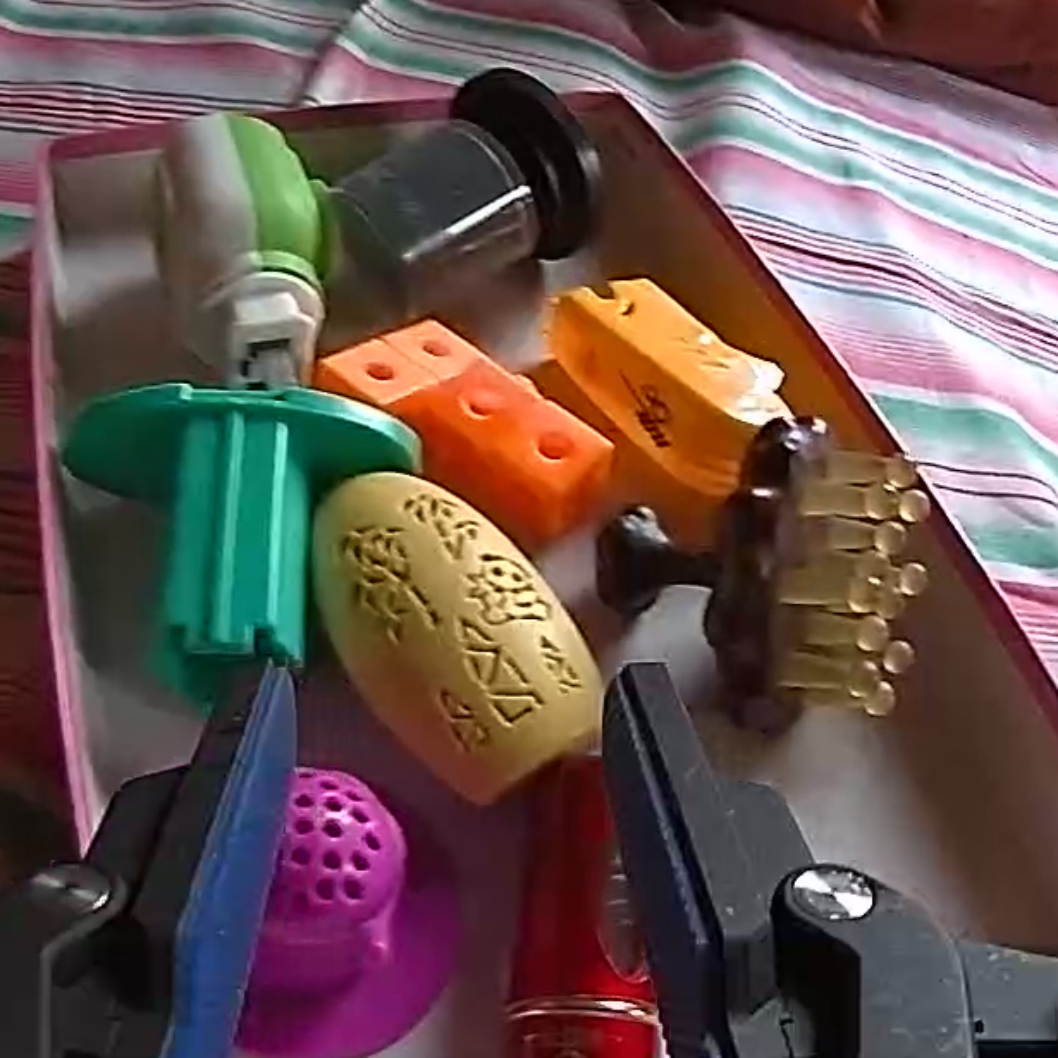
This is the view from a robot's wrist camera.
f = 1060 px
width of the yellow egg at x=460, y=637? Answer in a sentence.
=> Width-wise, the yellow egg at x=460, y=637 comes in at 1.6 in.
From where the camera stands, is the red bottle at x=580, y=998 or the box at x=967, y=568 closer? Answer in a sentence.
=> In the comparison between the red bottle at x=580, y=998 and the box at x=967, y=568, the closer to the camera is the red bottle.
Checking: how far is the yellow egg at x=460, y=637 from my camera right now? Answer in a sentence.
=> Looking through the camera, the yellow egg at x=460, y=637 is about 7.3 in away.
